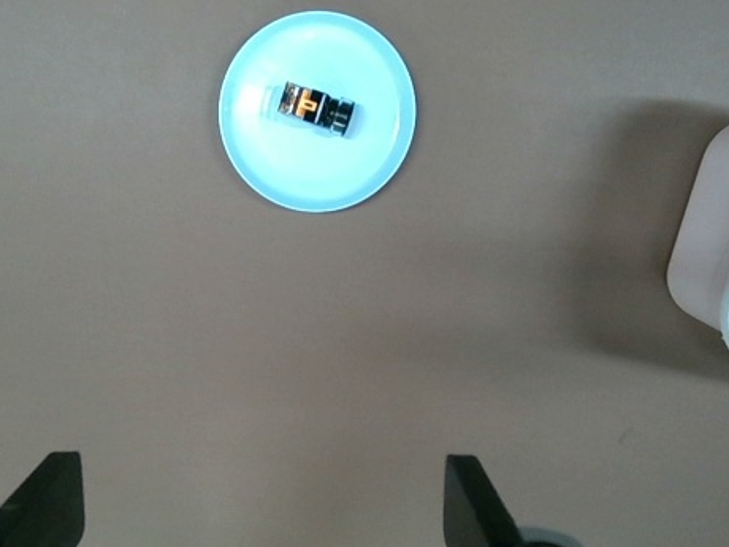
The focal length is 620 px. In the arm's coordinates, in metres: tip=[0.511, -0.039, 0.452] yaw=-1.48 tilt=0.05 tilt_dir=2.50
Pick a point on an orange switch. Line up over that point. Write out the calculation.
Orange switch: at (317, 107)
Spot straight below the gripper: (309, 259)
Offset right in the image ≈ 0.011 m
Offset up in the image ≈ 0.146 m
Image right, in the arm's axes = (cos(yaw), sin(yaw)) = (cos(-1.48), sin(-1.48)) = (0.091, -0.996)
Image up, in the arm's axes = (-sin(yaw), cos(yaw)) = (0.996, 0.091)
Move = offset right * image right + offset up * image up = 0.011 * (0.091, -0.996) + 0.146 * (0.996, 0.091) = (0.146, 0.002) m
New position = tip + move = (0.511, -0.039) + (0.146, 0.002) = (0.657, -0.037) m
Length of the move = sqrt(0.146^2 + 0.002^2) = 0.146 m
Lined up before moving (within 0.02 m)? 0.146 >= 0.02, so no
